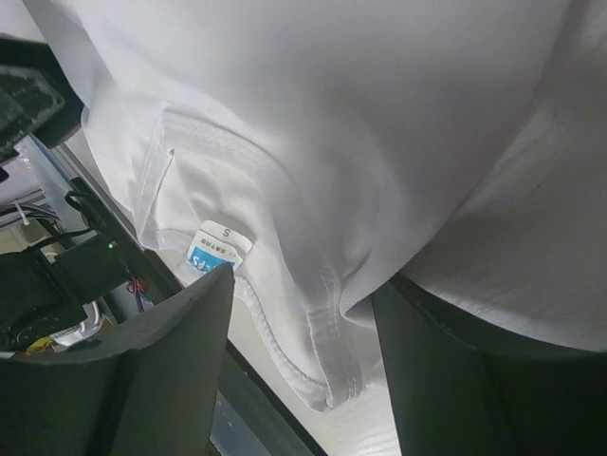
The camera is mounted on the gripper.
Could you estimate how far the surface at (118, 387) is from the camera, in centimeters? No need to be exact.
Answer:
6 cm.
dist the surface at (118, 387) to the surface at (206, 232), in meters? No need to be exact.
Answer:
0.13 m.
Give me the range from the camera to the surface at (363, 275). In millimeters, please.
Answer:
141 mm.
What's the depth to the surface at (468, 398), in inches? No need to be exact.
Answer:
3 in.
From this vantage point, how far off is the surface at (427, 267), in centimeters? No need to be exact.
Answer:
13 cm.
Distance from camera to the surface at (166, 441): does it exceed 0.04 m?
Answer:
Yes.
